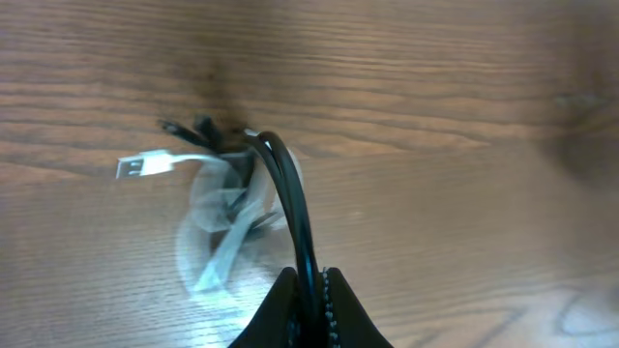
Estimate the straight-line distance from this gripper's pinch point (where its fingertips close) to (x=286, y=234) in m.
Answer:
0.176

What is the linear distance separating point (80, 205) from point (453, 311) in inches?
13.49

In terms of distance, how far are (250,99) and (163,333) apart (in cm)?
19.9

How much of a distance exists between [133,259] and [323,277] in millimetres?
207

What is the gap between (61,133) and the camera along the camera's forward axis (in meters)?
0.227

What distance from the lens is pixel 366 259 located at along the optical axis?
28.9cm

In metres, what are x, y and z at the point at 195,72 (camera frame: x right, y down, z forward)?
(-0.094, -0.083, 0.253)

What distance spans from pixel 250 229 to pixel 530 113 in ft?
1.076

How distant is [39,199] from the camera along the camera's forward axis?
0.728 feet

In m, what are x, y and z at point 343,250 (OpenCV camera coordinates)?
(0.029, 0.069, 0.283)

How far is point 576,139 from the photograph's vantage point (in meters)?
0.365

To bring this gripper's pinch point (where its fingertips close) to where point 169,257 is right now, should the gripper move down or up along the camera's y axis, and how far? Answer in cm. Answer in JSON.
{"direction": "down", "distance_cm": 3.1}

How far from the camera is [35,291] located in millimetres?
220

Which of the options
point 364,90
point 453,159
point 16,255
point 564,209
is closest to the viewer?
point 16,255

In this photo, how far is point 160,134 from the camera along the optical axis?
0.245 meters

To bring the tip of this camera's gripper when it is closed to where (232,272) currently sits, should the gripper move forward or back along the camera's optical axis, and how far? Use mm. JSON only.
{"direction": "forward", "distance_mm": 161}

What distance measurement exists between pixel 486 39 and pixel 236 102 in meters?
0.273

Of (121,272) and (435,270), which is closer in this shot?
(121,272)

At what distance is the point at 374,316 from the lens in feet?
0.950

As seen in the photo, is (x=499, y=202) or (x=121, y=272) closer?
(x=121, y=272)

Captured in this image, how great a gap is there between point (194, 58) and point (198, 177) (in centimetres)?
9.6

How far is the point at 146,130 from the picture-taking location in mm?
242

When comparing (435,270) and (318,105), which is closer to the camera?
(318,105)

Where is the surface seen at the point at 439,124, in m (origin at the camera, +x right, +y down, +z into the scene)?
(0.128, -0.051, 0.314)

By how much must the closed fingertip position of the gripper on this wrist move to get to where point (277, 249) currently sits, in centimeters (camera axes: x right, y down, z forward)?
(-2.8, 3.0, 17.1)

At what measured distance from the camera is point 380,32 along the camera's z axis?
0.299m

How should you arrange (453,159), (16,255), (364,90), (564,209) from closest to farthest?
(16,255) < (364,90) < (453,159) < (564,209)
